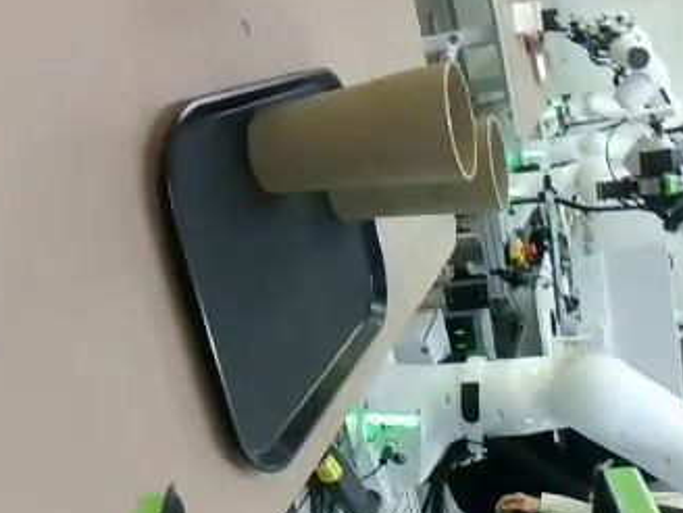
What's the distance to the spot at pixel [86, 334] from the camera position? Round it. 15 inches
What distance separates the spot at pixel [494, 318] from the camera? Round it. 119 inches
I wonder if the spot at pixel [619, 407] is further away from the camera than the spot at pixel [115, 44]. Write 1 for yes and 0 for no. 1
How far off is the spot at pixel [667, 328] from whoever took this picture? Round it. 95 inches
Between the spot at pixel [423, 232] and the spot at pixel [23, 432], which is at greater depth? the spot at pixel [423, 232]
